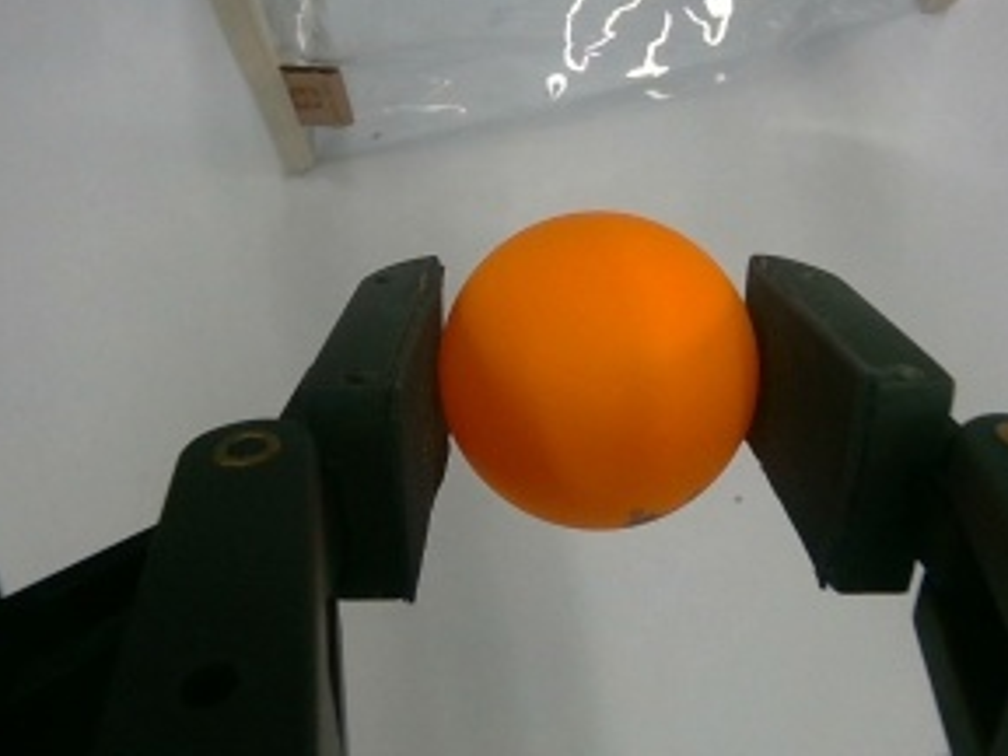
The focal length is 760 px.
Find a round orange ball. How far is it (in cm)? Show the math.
Position in the image: (600, 369)
Opposite edges: (598, 211), (598, 526)
Span in the image = 526 - 211 = 315 px
Actual span ≈ 4.0 cm
Depth = focal length · actual span / span in the image = 760 · 4.0 / 315 = 9.7 cm
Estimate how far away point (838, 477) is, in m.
0.080
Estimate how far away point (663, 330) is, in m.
0.090
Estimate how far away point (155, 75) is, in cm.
28.6
